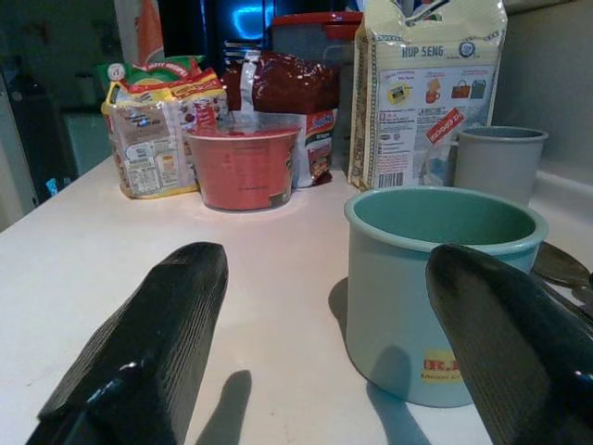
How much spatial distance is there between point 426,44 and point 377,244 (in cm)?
32.4

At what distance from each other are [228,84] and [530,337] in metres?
0.490

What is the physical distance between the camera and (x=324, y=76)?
0.472 m

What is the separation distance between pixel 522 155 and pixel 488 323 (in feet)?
1.170

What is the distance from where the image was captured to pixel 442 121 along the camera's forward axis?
1.402 feet

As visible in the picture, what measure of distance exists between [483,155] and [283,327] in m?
0.284

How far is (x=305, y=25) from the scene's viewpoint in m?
0.513

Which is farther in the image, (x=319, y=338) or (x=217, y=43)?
(x=217, y=43)

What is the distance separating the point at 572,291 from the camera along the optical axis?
251mm

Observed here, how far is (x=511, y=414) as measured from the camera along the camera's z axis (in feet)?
0.218

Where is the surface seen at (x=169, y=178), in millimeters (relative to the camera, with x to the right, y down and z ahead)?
(-164, -49, 471)

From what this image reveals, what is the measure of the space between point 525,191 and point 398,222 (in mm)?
256

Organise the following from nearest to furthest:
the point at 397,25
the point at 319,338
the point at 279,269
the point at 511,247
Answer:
the point at 511,247, the point at 319,338, the point at 279,269, the point at 397,25

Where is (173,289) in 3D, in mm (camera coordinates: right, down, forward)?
(-24, 14, 71)

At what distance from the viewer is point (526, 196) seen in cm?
39.3

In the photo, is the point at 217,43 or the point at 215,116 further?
the point at 217,43

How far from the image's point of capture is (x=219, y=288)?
98 mm

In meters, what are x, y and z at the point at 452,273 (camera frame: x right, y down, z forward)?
(0.037, 0.014, 0.090)

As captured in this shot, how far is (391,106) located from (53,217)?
0.395m

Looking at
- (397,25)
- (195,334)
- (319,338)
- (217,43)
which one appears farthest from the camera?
(217,43)

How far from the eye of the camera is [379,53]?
1.306ft

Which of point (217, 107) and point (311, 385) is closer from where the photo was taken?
point (311, 385)

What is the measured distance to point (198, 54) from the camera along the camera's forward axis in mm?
564
